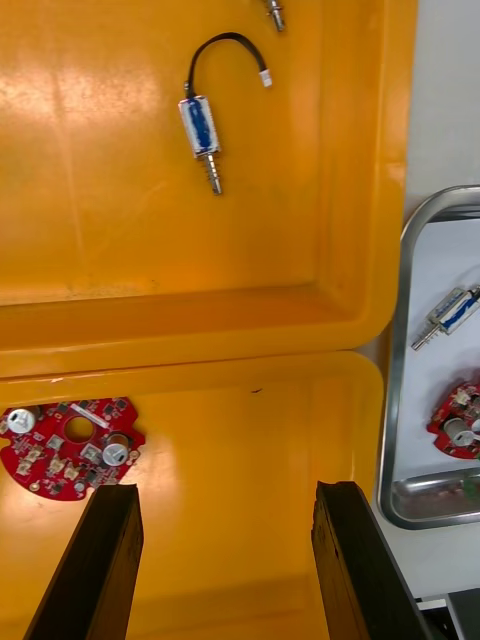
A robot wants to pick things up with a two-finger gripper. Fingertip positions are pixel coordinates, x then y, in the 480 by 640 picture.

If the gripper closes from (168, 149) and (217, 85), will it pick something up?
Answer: Yes

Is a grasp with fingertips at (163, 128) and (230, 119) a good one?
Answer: Yes

